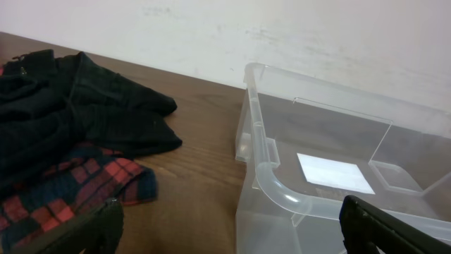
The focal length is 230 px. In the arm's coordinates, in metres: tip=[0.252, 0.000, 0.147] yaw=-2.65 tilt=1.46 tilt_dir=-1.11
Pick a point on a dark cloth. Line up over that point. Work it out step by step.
Dark cloth: at (71, 103)
Where the gripper would land: below the picture
Error right in the picture ≈ -0.155 m
Error up in the picture ≈ 0.159 m
Picture right, in the arm's axes = (cos(yaw), sin(yaw)) = (cos(-2.65), sin(-2.65)) = (-0.882, -0.472)
Picture up, in the arm's axes = (-sin(yaw), cos(yaw)) = (0.472, -0.882)
Move = error right × picture right + error up × picture up = -0.155 × (-0.882, -0.472) + 0.159 × (0.472, -0.882) = (0.212, -0.067) m
New position = tip + move = (0.252, 0.000) + (0.212, -0.067) = (0.464, -0.067) m
Distance to move = √(0.212² + (-0.067)²) = 0.222 m
Lined up to begin with (within 0.02 m)? 0.222 ≥ 0.02, so no
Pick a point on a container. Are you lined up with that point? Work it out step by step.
Container: at (335, 141)
Where the gripper would land: below the picture
Error right in the picture ≈ 0.243 m
Error up in the picture ≈ 0.286 m
Picture right, in the arm's axes = (cos(yaw), sin(yaw)) = (cos(-2.65), sin(-2.65)) = (-0.882, -0.472)
Picture up, in the arm's axes = (-sin(yaw), cos(yaw)) = (0.472, -0.882)
Move = error right × picture right + error up × picture up = 0.243 × (-0.882, -0.472) + 0.286 × (0.472, -0.882) = (-0.079, -0.367) m
New position = tip + move = (0.252, 0.000) + (-0.079, -0.367) = (0.173, -0.367) m
Distance to move = √((-0.079)² + (-0.367)²) = 0.375 m
Lined up (within 0.02 m)? 0.375 ≥ 0.02, so no
